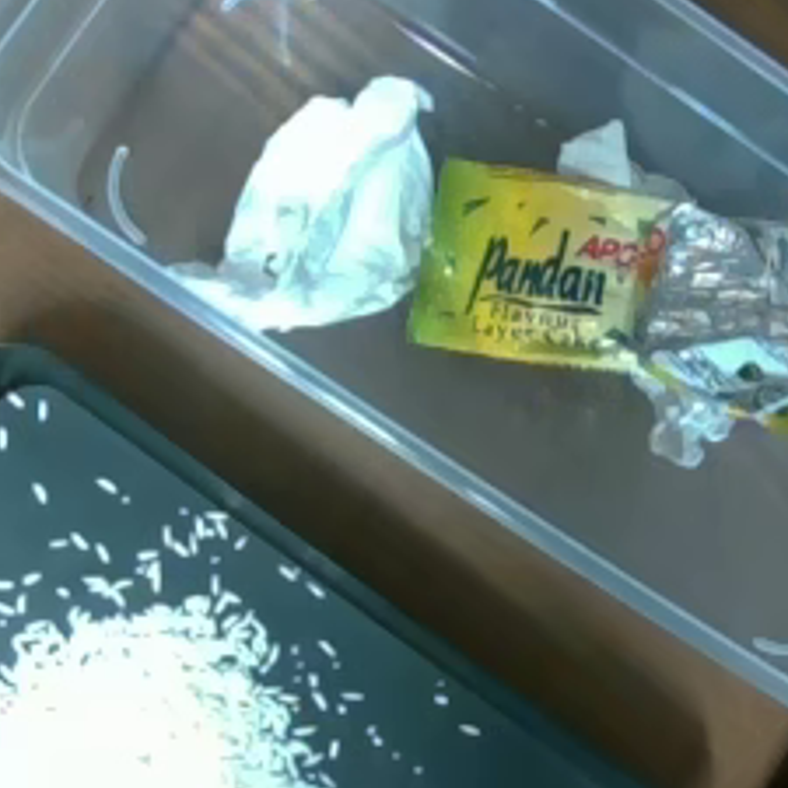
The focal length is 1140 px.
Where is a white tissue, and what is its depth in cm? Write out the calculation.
Position in the image: (330, 211)
Edge pixels: (262, 155), (416, 271)
Span in the image = √((416 − 262)² + (271 − 155)²) = 193 px
Physical span ≈ 5.6 cm
Depth = focal length × physical span ÷ span in the image = 1140 × 5.6 ÷ 193 = 33.1 cm
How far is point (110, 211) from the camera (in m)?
0.354
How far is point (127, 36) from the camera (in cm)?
33.1
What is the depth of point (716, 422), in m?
0.328
